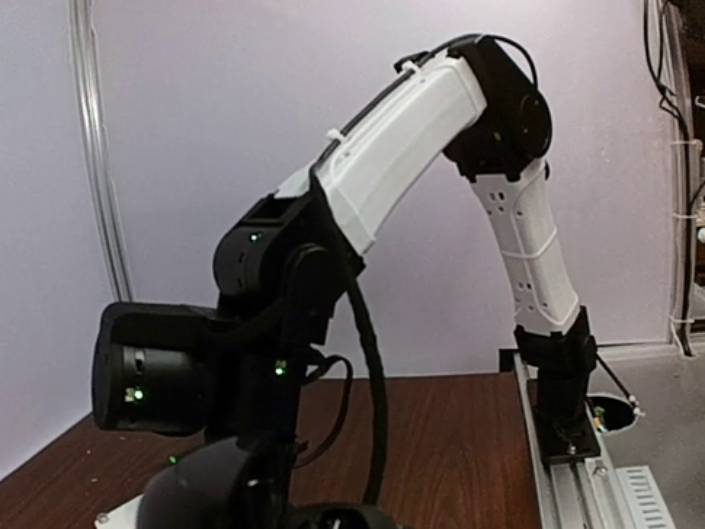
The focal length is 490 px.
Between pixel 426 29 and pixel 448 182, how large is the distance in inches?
9.61

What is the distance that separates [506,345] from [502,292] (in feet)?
0.299

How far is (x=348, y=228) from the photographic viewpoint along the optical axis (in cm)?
29.0

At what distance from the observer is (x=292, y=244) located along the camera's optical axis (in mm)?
270

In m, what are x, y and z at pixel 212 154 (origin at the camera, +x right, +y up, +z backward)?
(-0.242, 0.194, -0.819)

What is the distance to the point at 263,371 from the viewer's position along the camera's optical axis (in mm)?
266

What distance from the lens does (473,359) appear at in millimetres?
799

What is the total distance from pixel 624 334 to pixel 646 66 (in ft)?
1.425

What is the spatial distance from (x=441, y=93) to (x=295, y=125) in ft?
1.575

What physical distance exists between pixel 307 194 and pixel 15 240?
0.641 meters

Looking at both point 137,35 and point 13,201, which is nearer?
point 13,201

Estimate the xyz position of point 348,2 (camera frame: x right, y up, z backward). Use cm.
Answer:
(-0.4, 42.4, -71.4)

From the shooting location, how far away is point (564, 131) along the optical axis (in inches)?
26.92

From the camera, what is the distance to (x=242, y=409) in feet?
0.862

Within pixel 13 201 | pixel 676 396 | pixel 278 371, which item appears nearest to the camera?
pixel 278 371

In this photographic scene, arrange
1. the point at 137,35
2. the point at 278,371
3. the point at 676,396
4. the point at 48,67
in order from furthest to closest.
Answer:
the point at 137,35 → the point at 48,67 → the point at 676,396 → the point at 278,371

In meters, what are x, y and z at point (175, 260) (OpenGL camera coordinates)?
(-0.332, 0.009, -0.877)

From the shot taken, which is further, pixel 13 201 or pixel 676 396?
pixel 13 201

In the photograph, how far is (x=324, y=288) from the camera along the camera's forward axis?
0.269m

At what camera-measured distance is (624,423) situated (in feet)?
1.688

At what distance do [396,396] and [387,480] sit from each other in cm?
20.3

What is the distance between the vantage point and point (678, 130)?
61.7cm
